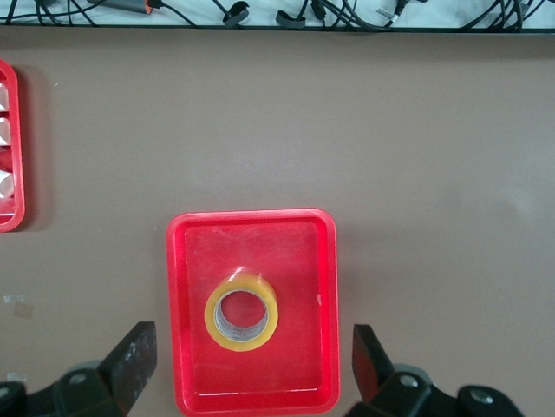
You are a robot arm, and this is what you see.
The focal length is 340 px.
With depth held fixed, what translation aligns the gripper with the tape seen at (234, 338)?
Left by 5.6 cm and down by 17.9 cm.
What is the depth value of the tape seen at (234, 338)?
51.8 cm.
